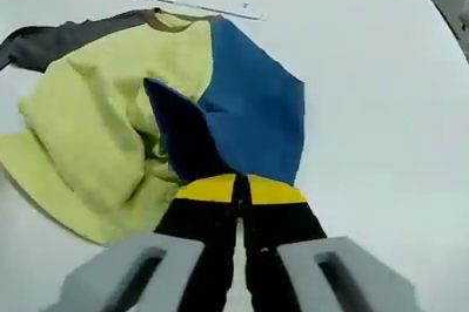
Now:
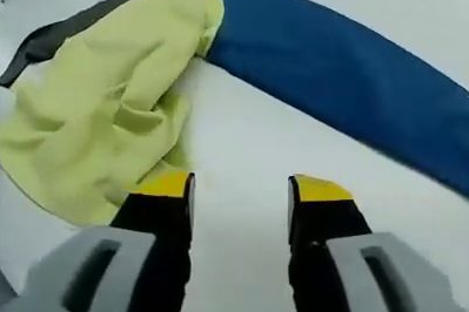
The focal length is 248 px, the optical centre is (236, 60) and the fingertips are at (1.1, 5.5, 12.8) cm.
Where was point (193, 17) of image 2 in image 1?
[180, 70]
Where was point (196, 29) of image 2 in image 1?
[183, 86]
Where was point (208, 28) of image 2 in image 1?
[195, 88]
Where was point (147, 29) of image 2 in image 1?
[135, 72]
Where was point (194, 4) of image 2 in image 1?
[183, 56]
